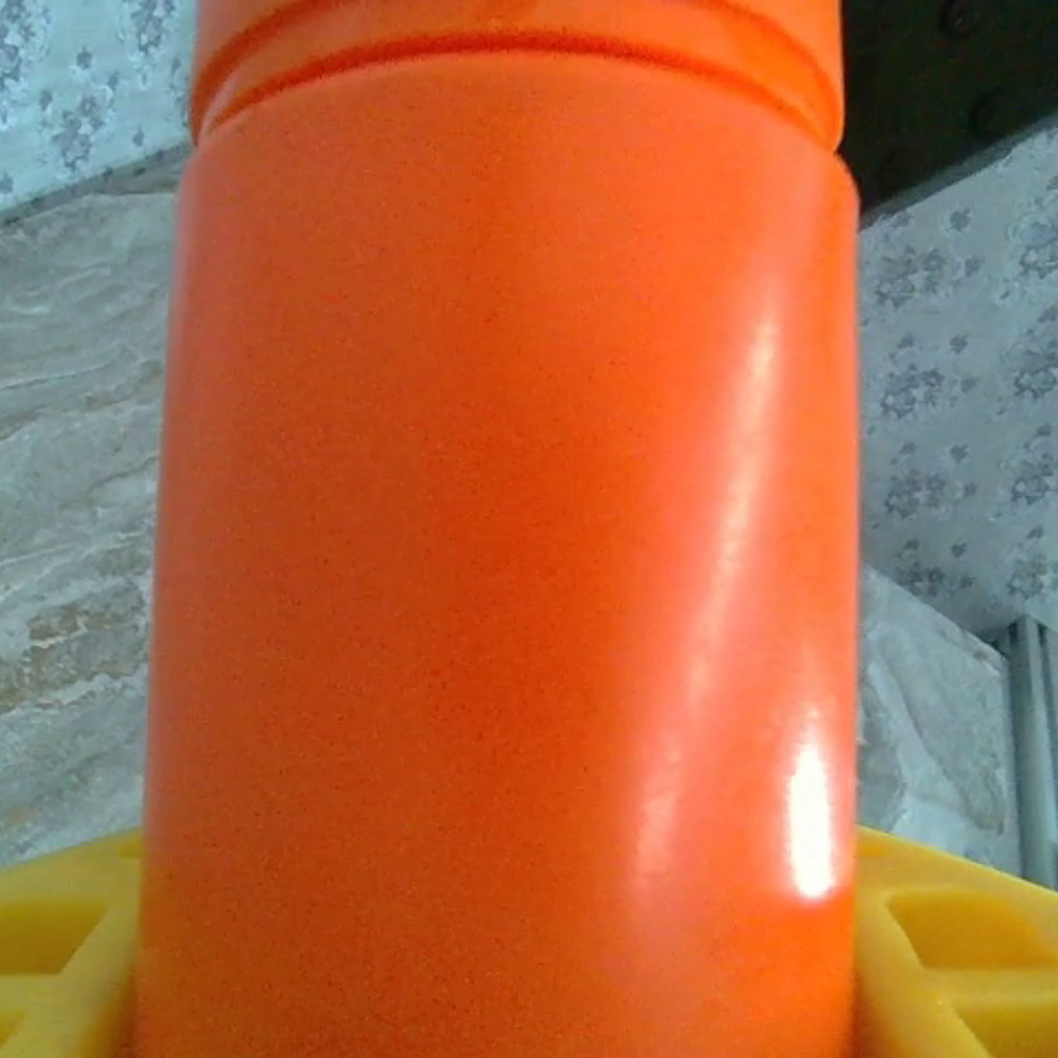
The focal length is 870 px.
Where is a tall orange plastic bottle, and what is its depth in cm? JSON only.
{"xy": [505, 629], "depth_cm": 4.9}
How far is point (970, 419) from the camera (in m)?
0.62
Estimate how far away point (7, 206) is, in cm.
51.8
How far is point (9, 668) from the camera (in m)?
0.35
